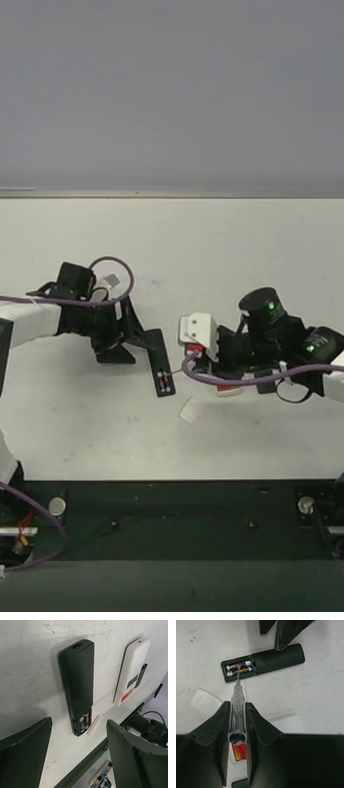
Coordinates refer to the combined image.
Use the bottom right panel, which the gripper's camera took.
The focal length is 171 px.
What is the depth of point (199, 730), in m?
0.086
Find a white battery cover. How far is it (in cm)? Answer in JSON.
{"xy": [205, 701], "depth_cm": 28.1}
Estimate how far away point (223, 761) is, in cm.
8.0
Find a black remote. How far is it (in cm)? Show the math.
Position in the image: (277, 660)
Edges: (222, 672), (303, 652)
Size in pixels = sqrt((303 - 222)^2 + (672 - 652)^2) = 83 px
True size ≈ 15.0 cm
Depth = focal length * true size / size in pixels = 171 * 15.0 / 83 = 30.9 cm
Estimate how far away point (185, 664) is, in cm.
28.1
